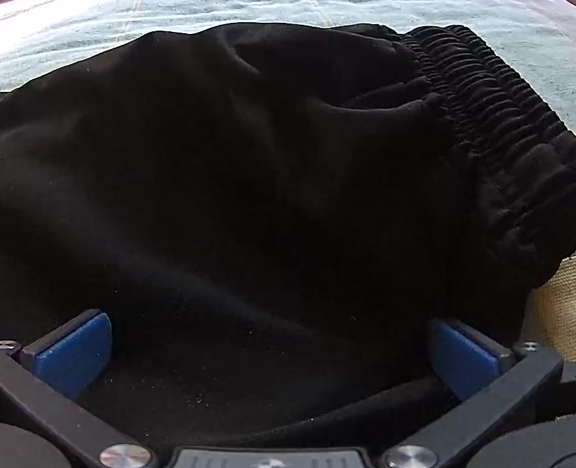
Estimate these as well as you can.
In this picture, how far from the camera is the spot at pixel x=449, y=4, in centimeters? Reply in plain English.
From the viewpoint of this photo, the spot at pixel x=449, y=4 is 36.8 cm away.

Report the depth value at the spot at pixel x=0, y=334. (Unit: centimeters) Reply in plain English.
Measured from the camera, the spot at pixel x=0, y=334 is 13.8 cm away.

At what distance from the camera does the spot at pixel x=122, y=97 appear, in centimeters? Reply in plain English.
The range from the camera to the spot at pixel x=122, y=97 is 21.2 cm.

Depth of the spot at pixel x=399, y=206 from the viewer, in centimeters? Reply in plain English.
The estimated depth of the spot at pixel x=399, y=206 from the camera is 14.9 cm.

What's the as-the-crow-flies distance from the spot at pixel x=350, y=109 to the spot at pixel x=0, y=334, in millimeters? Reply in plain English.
The direct distance between the spot at pixel x=350, y=109 and the spot at pixel x=0, y=334 works out to 144 mm.

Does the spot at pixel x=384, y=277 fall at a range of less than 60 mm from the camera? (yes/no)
No.

